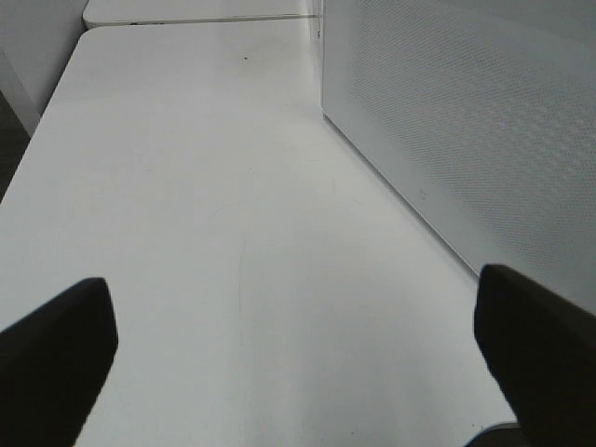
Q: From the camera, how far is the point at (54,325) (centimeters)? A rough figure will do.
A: approx. 9 cm
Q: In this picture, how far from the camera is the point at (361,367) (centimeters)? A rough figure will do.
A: approx. 37 cm
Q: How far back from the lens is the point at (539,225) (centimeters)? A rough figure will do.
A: approx. 32 cm
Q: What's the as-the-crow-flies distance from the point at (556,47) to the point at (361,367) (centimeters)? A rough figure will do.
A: approx. 26 cm
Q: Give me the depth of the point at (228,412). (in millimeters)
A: approx. 347 mm
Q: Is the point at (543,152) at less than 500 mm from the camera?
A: yes
